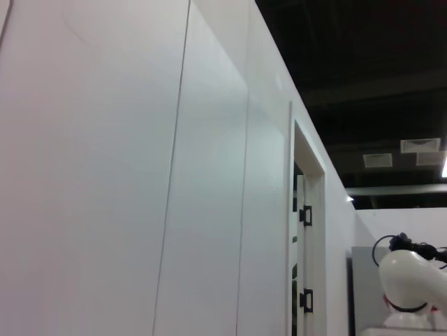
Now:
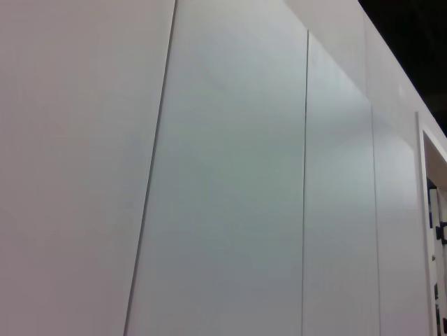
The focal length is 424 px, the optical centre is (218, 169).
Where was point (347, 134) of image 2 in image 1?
[222, 114]
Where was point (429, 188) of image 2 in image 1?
[296, 174]
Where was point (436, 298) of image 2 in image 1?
[295, 277]
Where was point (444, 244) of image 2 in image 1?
[305, 226]
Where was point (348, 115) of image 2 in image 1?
[224, 95]
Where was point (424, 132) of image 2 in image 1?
[295, 121]
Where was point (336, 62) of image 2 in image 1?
[216, 40]
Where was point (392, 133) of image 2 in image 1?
[266, 119]
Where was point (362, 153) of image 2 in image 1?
[236, 135]
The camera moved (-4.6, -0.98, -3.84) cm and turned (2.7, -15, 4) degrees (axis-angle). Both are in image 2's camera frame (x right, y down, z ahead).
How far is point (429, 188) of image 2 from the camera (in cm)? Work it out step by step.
Same point in image 1: (296, 174)
Lens distortion: small
With the camera's turn undone = (296, 174) rotated by (-2.7, 15, -4) degrees = (421, 185)
Disparity in x = 421 - 429 = -8 px, too small to triangulate
Depth by eye ≈ 222.8 cm
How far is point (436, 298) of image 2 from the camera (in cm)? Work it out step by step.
Same point in image 1: (295, 277)
Lens distortion: small
With the camera's turn undone = (295, 277) rotated by (-2.7, 15, -4) degrees = (430, 299)
Disparity in x = 430 - 436 = -6 px, too small to triangulate
Depth by eye ≈ 202.9 cm
